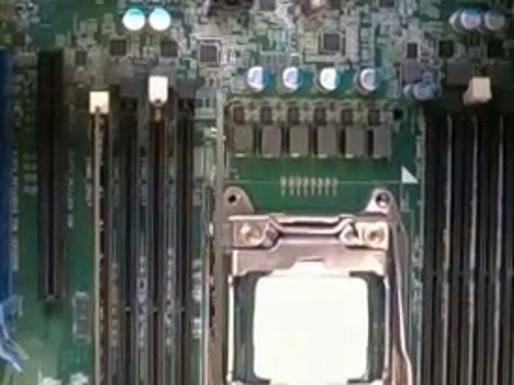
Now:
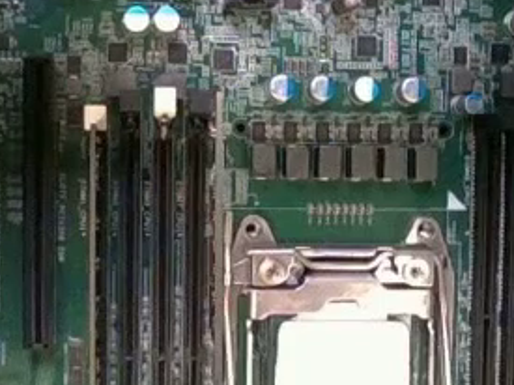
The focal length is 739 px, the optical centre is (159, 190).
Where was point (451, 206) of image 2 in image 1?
[404, 179]
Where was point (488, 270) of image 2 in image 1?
[436, 233]
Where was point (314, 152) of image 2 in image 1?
[286, 132]
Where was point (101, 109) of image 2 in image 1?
[104, 95]
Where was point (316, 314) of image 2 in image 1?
[288, 271]
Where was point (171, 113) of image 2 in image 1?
[163, 98]
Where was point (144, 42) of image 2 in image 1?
[141, 39]
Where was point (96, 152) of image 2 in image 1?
[100, 132]
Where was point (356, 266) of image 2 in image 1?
[322, 230]
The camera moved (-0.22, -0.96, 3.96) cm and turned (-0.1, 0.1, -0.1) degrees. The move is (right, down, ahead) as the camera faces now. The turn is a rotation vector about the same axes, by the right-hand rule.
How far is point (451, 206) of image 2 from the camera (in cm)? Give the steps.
In image 1: (404, 179)
Lens distortion: small
Without the rotation = (404, 179) rotated by (0.1, -0.1, 0.1) degrees = (403, 178)
Disparity in x = 403 - 451 = -48 px
Pixels from centre = 403 - 159 = 244 px
Depth = (focal length * move right - pixels from centre * move ahead) / disparity = (739 * (-0.22) - 244 * 3.96) / (-48) = (-162.58 - 966.24) / (-48) = -1128.82 / (-48) = 23.5 cm
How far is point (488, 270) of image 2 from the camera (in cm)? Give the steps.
In image 1: (436, 233)
Lens distortion: small
Without the rotation = (436, 233) rotated by (0.1, -0.1, 0.1) degrees = (434, 232)
Disparity in x = 434 - 488 = -54 px
Pixels from centre = 434 - 159 = 275 px
Depth = (focal length * move right - pixels from centre * move ahead) / disparity = (739 * (-0.22) - 275 * 3.96) / (-54) = (-162.58 - 1089) / (-54) = -1251.58 / (-54) = 23.2 cm
